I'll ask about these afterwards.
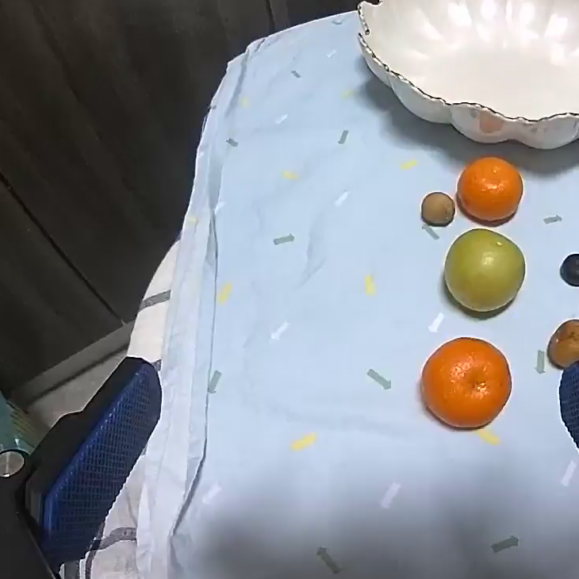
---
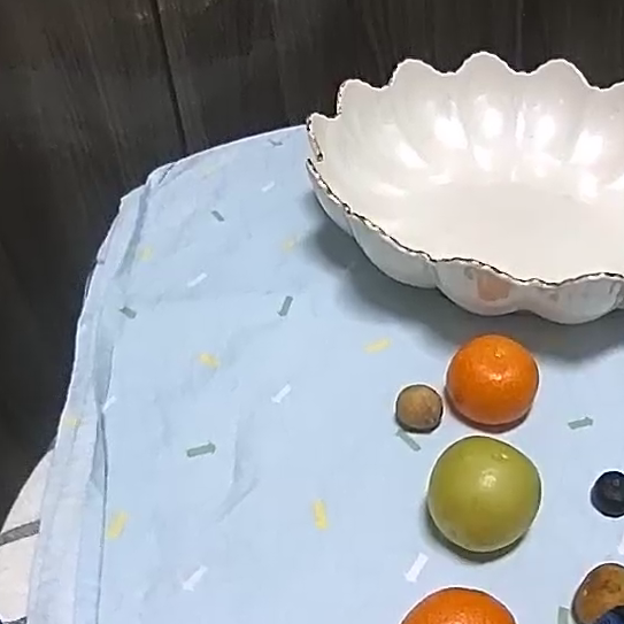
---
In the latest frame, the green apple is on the right.
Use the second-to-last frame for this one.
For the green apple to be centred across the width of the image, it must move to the left.
